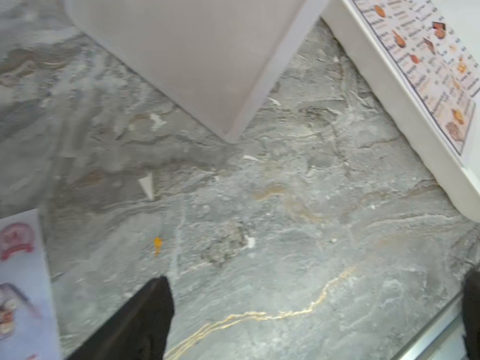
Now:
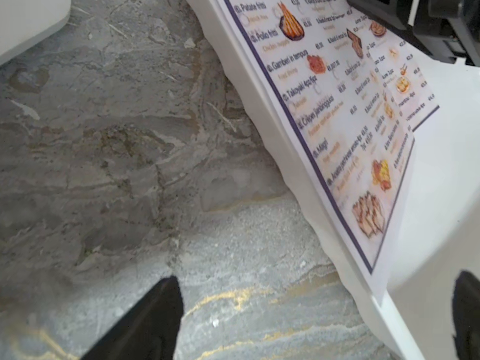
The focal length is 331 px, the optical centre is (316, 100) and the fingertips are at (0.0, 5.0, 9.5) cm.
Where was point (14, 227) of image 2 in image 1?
[279, 155]
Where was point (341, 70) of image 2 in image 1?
[426, 61]
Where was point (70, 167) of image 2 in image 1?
[296, 127]
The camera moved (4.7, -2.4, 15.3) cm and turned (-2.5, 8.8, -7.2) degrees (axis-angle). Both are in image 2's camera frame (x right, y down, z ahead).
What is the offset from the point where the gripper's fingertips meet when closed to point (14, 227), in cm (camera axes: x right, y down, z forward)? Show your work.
Match in image 1: (279, 155)
Lens distortion: small
Without the rotation = (279, 155) rotated by (2.5, -8.8, 7.2) degrees = (221, 133)
Parallax in x = 221 - 14 = 207 px
Pixels from centre = 221 - 316 = -95 px
Depth = (focal length × move right - pixels from centre × move ahead) / parallax = (331 × 4.7 - (-95) × 15.3) / 207 = (1555.7 - (-1453.5)) / 207 = 3009.2 / 207 = 14.5 cm
Right of the camera ≈ -13.3 cm
Down from the camera ≈ 5.2 cm
Offset = (right, down, depth) - fingertips = (-13.3, 5.2, 14.5) - (0.0, 5.0, 9.5) = (-13.3, 0.2, 5.0) cm
Between the fingers? no
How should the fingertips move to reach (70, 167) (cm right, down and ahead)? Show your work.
Match in image 1: (296, 127)
Lens distortion: small
Without the rotation = (296, 127) rotated by (2.5, -8.8, 7.2) degrees = (242, 107)
Parallax in x = 242 - 70 = 172 px
Pixels from centre = 242 - 316 = -74 px
Depth = (focal length × move right - pixels from centre × move ahead) / parallax = (331 × 4.7 - (-74) × 15.3) / 172 = (1555.7 - (-1132.2)) / 172 = 2687.9 / 172 = 15.6 cm
Right of the camera ≈ -11.6 cm
Down from the camera ≈ 2.9 cm
Offset = (right, down, depth) - fingertips = (-11.6, 2.9, 15.6) - (0.0, 5.0, 9.5) = (-11.6, -2.1, 6.1) cm
Between the fingers? no
